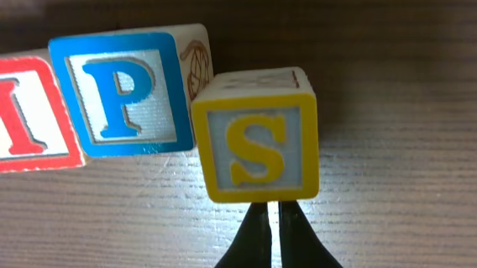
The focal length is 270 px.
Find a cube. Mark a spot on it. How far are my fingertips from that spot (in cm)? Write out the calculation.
Where the fingertips would meet: at (265, 215), depth ≈ 9.5 cm
Cube: at (254, 108), depth ≈ 6.4 cm
Forward = object depth − fingertip depth = 6.4 − 9.5 = -3.1 cm
Right of the fingertips ≈ -0.2 cm
Down from the fingertips ≈ -3.6 cm
Distance = √(forward² + right² + down²) = √((-3.1)² + (-0.2)² + (-3.6)²) = 4.8 cm
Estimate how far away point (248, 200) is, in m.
0.073
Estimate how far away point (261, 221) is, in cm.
7.2
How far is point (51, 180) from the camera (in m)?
0.110
